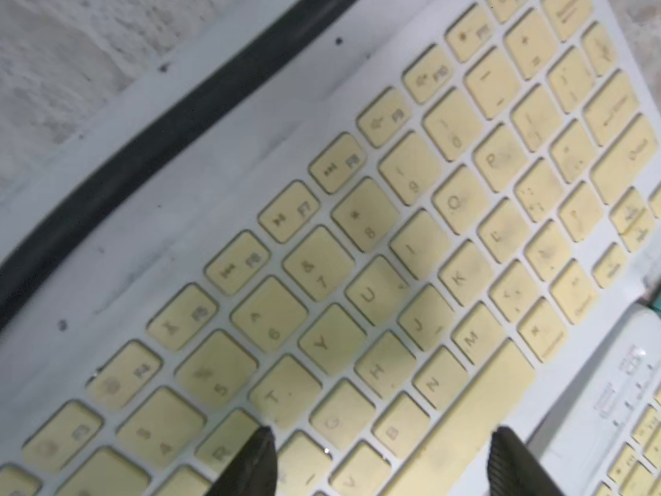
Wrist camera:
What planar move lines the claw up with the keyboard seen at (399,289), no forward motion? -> 5 mm to the right and 16 mm up.
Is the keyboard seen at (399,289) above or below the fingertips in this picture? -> Above.
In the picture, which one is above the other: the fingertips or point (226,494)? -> The fingertips.
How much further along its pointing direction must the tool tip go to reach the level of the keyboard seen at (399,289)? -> About 33 mm.
